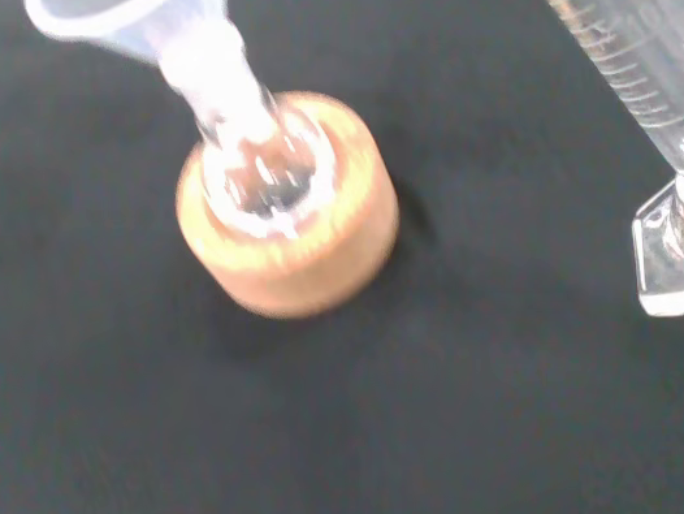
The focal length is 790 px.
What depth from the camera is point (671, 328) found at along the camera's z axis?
29.5 centimetres

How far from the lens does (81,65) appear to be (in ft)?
1.521

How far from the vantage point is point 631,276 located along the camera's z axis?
0.308m

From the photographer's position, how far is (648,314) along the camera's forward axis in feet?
0.982
